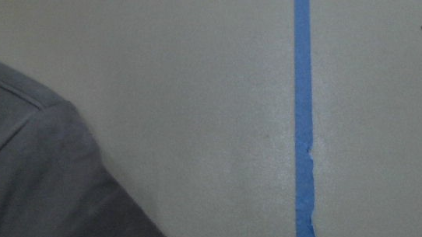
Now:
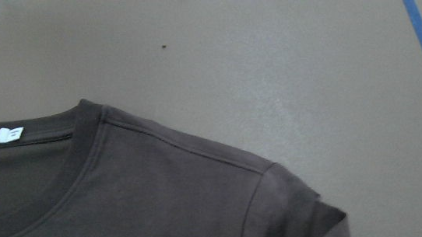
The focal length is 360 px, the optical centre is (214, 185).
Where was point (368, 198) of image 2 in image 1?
[157, 157]
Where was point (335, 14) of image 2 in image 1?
out of view
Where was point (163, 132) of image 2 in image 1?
out of view
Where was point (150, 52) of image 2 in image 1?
out of view
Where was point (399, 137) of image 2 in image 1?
[223, 94]
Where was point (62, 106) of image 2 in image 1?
out of view
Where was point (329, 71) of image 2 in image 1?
[175, 11]
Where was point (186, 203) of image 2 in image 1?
out of view
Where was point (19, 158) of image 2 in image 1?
out of view
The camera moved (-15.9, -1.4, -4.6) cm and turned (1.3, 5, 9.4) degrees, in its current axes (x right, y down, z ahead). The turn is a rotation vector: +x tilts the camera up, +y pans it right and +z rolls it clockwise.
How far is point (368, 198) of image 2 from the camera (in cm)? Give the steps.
Same point in image 1: (157, 157)
Lens distortion: small
Corrected for the turn = (157, 157) rotated by (-1.3, -5, -9.4) degrees = (121, 177)
Parallax in x = 121 − 368 = -247 px
Pixels from centre = 121 − 214 = -93 px
Depth = (focal length × move right − pixels from centre × move ahead) ÷ parallax = (360 × (-15.9) − (-93) × (-4.6)) ÷ (-247) = (-5724 − 427.8) ÷ (-247) = -6151.8 ÷ (-247) = 24.9 cm
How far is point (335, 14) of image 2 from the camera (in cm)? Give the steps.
Same point in image 1: out of view, so can't triangulate
Depth ≈ 31.2 cm
